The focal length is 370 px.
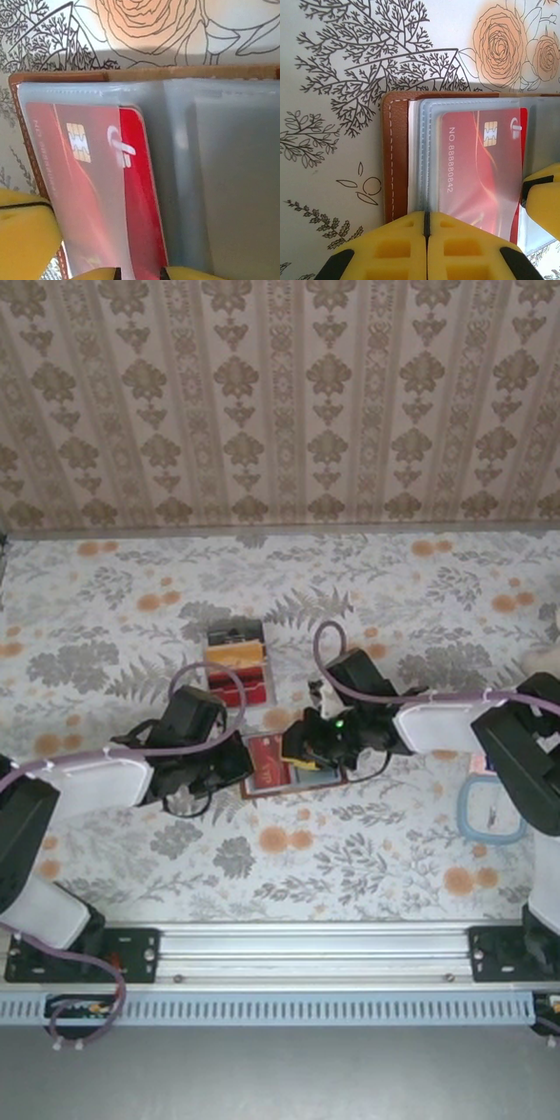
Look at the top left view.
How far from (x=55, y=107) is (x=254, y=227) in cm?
5.9

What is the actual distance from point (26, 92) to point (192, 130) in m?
0.06

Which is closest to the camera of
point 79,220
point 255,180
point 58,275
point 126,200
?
point 255,180

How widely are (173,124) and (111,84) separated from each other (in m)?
0.02

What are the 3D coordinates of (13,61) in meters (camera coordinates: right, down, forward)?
(-0.049, -0.030, 0.143)

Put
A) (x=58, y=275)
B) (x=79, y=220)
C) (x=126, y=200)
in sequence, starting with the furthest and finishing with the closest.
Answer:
(x=58, y=275) > (x=79, y=220) > (x=126, y=200)

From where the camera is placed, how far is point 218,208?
0.244 ft

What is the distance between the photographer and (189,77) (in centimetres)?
7.6

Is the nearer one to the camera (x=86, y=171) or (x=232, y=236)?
(x=232, y=236)

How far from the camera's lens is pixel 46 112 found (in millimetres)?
104

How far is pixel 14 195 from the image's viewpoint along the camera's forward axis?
14.4 centimetres

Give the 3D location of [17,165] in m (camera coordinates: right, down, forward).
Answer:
(-0.056, 0.012, 0.171)

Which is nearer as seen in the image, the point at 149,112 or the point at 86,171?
the point at 149,112

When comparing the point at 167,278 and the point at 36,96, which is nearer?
the point at 167,278

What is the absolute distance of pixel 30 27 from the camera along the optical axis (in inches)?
4.95

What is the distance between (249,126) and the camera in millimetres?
64

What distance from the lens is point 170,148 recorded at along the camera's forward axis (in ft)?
0.26

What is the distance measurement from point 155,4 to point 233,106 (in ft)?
0.11

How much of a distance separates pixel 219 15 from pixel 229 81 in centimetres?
1.4

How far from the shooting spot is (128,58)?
95mm

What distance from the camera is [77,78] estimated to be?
0.355 feet

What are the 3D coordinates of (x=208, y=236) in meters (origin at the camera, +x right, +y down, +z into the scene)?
(0.014, 0.021, 0.079)

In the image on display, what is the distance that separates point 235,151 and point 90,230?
0.06 meters
